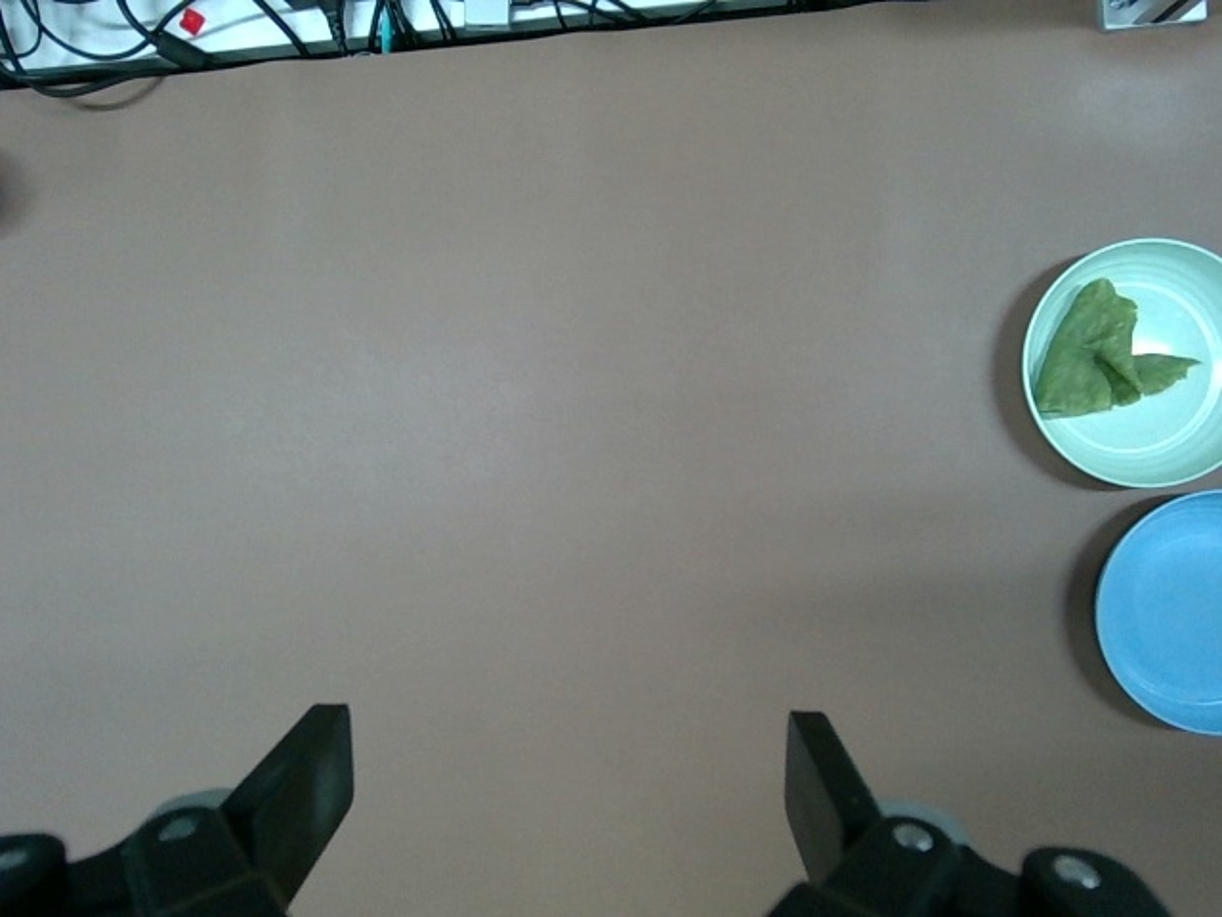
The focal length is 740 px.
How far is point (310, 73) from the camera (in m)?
0.632
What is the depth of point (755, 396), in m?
0.623
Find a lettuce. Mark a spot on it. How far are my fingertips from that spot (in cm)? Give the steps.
Where the fingertips would meet: at (570, 746), depth ≈ 16.4 cm
Lettuce: at (1096, 350), depth ≈ 59.1 cm
Forward = object depth - fingertip depth = 59.1 - 16.4 = 42.7 cm
Right of the fingertips ≈ 39.7 cm
Down from the fingertips ≈ -15.6 cm
Total distance = √(forward² + right² + down²) = √(42.7² + 39.7² + (-15.6)²) = 60.4 cm
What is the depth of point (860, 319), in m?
0.619
